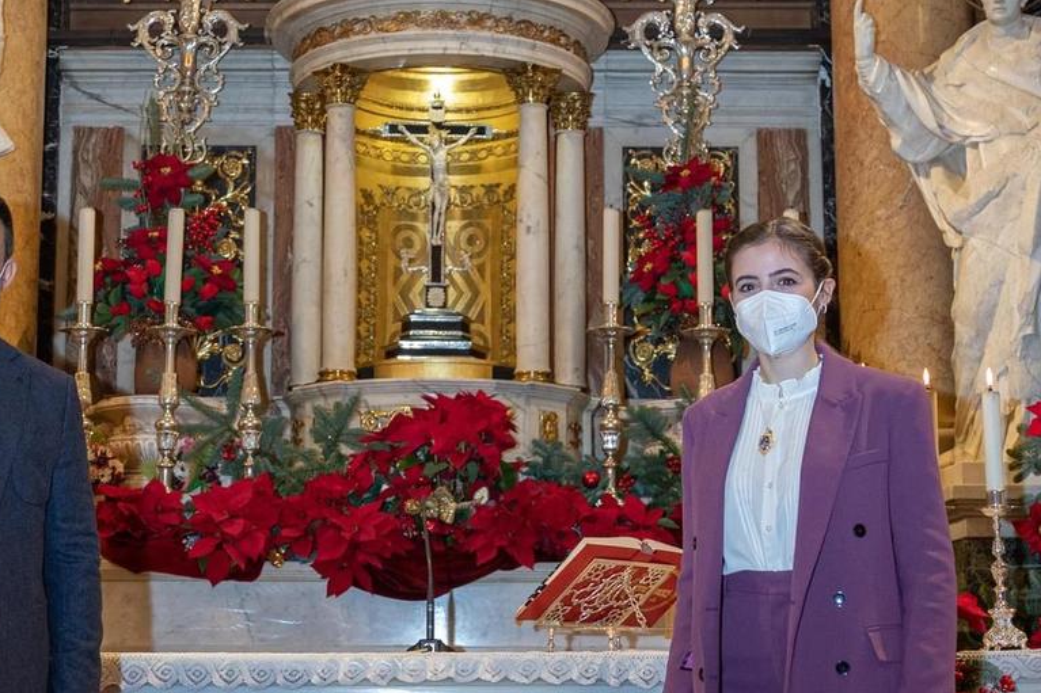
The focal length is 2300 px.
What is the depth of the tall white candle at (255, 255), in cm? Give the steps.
Edge pixels: (253, 206), (252, 318)
Real size: about 33.3 cm
Size in the image = sqrt((253 - 252)^2 + (318 - 206)^2) = 112 px
Distance = focal length * real size / size in the image = 2300 * 33.3 / 112 = 683.8 cm
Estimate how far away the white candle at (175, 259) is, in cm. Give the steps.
Edge pixels: (176, 206), (171, 327)
Real size: about 34.8 cm
Size in the image = sqrt((176 - 171)^2 + (327 - 206)^2) = 121 px
Distance = focal length * real size / size in the image = 2300 * 34.8 / 121 = 661.5 cm
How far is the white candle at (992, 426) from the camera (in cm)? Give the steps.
Edge pixels: (990, 369), (996, 500)
Real size: about 30.2 cm
Size in the image = sqrt((996 - 990)^2 + (500 - 369)^2) = 131 px
Distance = focal length * real size / size in the image = 2300 * 30.2 / 131 = 530.2 cm
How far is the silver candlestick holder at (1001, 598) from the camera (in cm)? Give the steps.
Edge pixels: (1001, 492), (1000, 653)
Real size: about 36.9 cm
Size in the image = sqrt((1001 - 1000)^2 + (653 - 492)^2) = 161 px
Distance = focal length * real size / size in the image = 2300 * 36.9 / 161 = 527.1 cm
